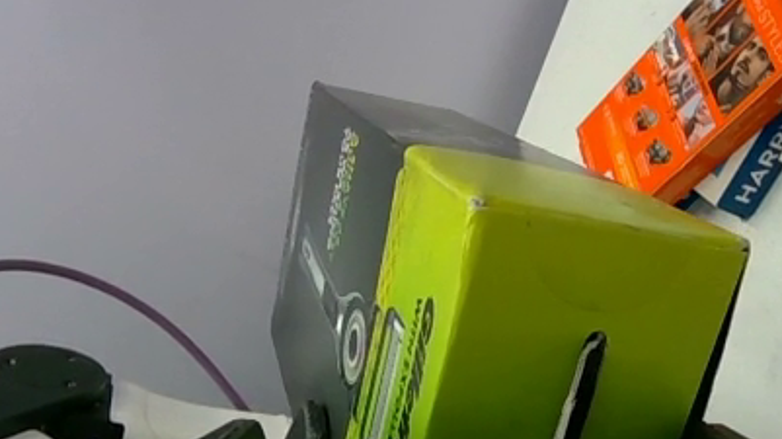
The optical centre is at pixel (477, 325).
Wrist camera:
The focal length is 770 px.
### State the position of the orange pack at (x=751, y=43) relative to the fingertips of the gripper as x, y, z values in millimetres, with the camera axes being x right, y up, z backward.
159, 179, -287

